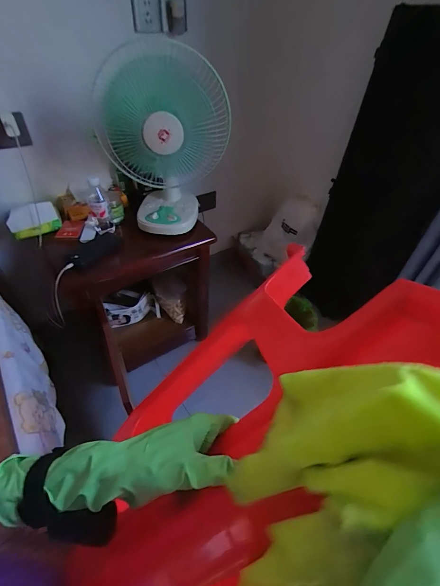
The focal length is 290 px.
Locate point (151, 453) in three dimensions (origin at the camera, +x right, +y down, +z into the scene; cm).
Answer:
(-5.9, 13.9, 25.3)

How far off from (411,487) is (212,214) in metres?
1.448

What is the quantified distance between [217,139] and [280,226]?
73.0 centimetres

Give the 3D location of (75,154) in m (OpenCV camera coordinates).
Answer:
(-0.453, -0.436, 0.920)

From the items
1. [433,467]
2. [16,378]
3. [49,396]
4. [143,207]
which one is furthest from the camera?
[143,207]

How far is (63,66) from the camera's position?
53.1cm

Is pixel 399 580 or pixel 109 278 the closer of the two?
pixel 399 580

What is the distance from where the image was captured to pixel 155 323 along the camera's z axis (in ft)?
4.161

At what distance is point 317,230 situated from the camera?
1358 millimetres

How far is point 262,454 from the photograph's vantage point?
22.6cm

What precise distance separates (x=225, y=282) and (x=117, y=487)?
148.6cm

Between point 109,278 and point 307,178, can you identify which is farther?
point 307,178

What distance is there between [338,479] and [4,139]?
102.8cm

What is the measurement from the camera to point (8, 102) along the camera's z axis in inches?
28.95

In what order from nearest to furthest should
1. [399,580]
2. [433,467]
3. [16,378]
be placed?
[399,580]
[433,467]
[16,378]

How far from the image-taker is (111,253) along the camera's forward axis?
0.859m

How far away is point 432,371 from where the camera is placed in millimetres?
170

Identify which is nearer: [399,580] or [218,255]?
[399,580]

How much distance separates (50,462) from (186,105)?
0.851 m

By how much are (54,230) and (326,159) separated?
4.818ft

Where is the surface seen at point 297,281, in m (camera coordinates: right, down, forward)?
(0.140, -0.020, 0.532)

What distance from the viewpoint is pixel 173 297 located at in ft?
3.911

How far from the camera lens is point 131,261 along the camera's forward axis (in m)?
0.848
